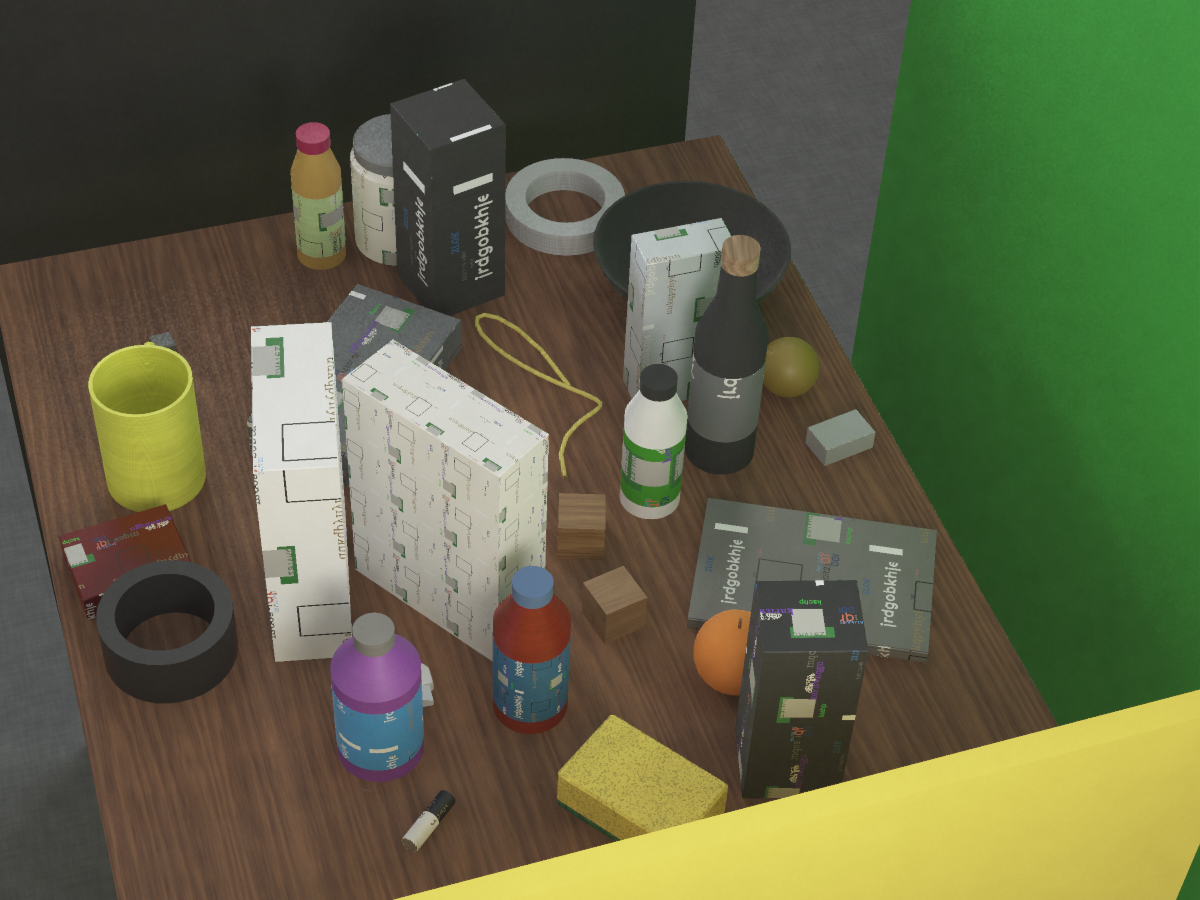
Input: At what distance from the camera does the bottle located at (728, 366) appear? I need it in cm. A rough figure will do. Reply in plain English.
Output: Looks like 177 cm.
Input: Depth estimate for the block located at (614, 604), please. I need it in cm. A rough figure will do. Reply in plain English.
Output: Roughly 171 cm from the viewpoint.
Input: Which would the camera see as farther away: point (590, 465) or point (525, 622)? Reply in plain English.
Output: Point (590, 465) is further.
